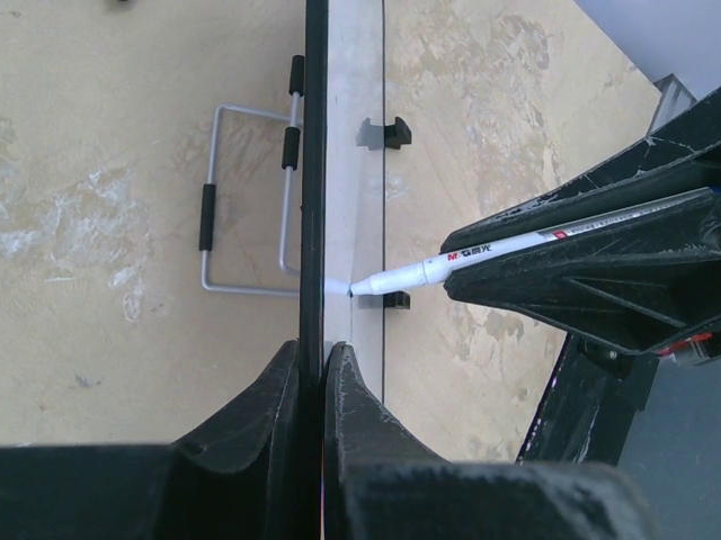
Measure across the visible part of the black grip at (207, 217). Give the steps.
Actual size ≈ 5.4 cm
Opposite edges: (205, 250), (210, 183)
Size in the image = √((210 - 205)² + (250 - 183)²) = 67 px
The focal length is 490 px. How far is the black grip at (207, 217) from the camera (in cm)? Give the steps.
Distance from the camera = focal length × actual size / size in the image = 490 × 5.4 / 67 = 39.5 cm
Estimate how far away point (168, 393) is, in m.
0.36
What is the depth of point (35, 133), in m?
0.34
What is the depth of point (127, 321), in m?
0.35
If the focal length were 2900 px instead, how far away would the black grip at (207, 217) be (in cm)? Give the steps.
Distance from the camera = focal length × actual size / size in the image = 2900 × 5.4 / 67 = 233.7 cm
